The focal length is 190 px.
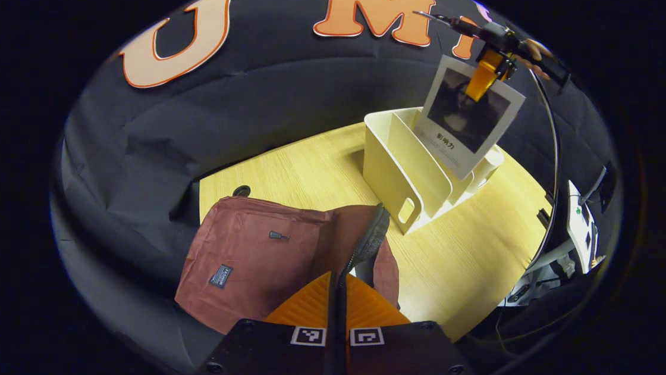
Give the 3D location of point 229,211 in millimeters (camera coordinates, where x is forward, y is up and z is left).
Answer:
(350, -52, 215)

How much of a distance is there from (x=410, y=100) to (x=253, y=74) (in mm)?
567

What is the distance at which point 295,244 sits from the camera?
338 millimetres

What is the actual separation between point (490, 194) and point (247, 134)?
77.1 cm

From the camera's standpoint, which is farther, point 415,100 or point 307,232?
point 415,100

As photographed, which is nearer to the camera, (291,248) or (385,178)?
(291,248)

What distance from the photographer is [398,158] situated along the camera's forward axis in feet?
1.530

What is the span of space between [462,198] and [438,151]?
20.9 centimetres

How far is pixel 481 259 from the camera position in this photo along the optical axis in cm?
33.6

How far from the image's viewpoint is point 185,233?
1.369 feet

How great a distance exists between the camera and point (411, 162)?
16.64 inches

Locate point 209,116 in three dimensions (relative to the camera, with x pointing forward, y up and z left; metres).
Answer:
(0.368, 0.206, 0.301)

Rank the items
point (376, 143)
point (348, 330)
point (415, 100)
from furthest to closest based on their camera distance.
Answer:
point (415, 100), point (376, 143), point (348, 330)

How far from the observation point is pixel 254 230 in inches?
13.47

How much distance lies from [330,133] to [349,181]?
0.847 feet

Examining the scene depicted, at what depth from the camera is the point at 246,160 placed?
59.1 centimetres

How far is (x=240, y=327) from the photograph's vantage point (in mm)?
56

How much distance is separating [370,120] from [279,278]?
0.410 meters

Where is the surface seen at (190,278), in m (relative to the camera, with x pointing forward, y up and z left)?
(0.242, -0.186, 0.269)

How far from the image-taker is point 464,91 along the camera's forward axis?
0.234 metres

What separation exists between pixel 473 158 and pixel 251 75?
19.41 inches

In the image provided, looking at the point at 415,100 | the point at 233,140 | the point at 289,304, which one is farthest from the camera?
the point at 415,100
